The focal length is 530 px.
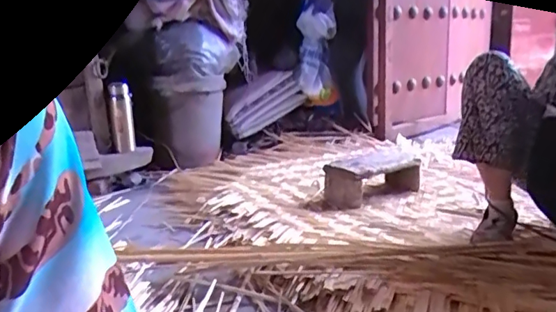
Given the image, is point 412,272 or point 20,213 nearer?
point 20,213

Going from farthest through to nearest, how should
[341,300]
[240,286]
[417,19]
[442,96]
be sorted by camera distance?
[442,96], [417,19], [240,286], [341,300]

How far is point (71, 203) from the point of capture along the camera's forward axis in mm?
219

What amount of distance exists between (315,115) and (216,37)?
0.53 m

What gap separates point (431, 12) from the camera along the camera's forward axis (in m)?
2.08

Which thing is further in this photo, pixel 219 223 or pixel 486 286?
pixel 219 223

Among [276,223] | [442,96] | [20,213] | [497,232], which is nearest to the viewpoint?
[20,213]

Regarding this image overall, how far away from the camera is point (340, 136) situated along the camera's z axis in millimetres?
2082

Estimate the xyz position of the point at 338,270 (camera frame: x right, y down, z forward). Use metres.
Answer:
(0.119, 0.226, 1.039)

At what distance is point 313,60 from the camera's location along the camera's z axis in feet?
7.09

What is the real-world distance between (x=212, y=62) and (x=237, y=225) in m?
0.80

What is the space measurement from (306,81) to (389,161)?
32.05 inches

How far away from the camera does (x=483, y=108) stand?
3.389 ft

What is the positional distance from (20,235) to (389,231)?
1.18 meters

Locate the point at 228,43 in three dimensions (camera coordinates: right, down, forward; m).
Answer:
(-0.184, -0.421, 1.972)

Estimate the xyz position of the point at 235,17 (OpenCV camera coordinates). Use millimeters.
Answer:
(-156, -504, 1921)

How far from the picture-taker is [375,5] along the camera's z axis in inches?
76.20

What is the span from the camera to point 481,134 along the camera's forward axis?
1.09m

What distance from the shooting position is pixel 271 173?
5.953 feet

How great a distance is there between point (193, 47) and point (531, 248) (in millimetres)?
1268

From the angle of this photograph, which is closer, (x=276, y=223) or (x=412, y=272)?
(x=412, y=272)

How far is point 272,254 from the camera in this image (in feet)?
3.73

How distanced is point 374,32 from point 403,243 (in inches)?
41.48
